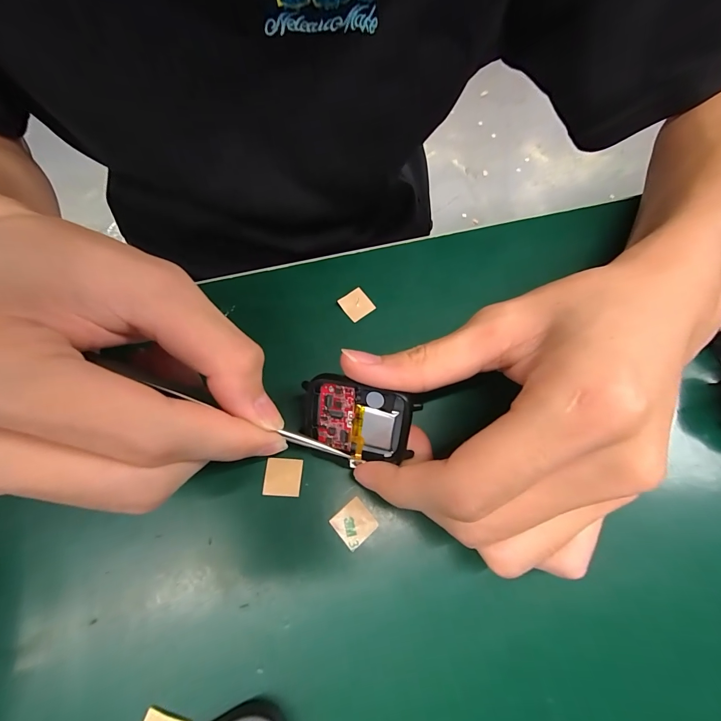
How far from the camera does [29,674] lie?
0.136m

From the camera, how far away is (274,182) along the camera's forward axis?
30.4 cm

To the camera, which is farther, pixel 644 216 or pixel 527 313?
pixel 644 216

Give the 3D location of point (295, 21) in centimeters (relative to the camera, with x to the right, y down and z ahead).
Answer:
(-3.8, -20.0, 20.5)

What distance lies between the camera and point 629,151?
1438mm

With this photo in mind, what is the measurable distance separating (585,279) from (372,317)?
95mm

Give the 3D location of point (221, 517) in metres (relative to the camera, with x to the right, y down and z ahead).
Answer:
(-0.092, 0.104, 0.223)

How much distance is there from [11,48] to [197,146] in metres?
0.103

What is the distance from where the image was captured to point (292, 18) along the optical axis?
0.666 feet

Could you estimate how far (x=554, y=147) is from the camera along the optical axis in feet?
4.891

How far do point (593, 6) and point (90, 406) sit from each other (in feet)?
0.973

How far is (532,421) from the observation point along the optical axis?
96mm

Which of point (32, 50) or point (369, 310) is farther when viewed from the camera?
point (32, 50)

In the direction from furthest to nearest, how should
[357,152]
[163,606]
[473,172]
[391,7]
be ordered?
[473,172] → [357,152] → [391,7] → [163,606]

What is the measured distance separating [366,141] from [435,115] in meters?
0.052

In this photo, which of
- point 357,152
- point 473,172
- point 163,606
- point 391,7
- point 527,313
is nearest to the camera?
point 527,313

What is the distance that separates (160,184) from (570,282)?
12.41 inches

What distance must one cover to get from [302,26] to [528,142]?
5.303 ft

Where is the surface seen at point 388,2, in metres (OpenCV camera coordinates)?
(0.016, -0.204, 0.199)

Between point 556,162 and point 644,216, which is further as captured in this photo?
point 556,162

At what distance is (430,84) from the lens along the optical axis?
9.15 inches

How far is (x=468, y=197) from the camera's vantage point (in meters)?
1.316

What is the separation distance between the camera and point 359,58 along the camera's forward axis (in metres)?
0.228
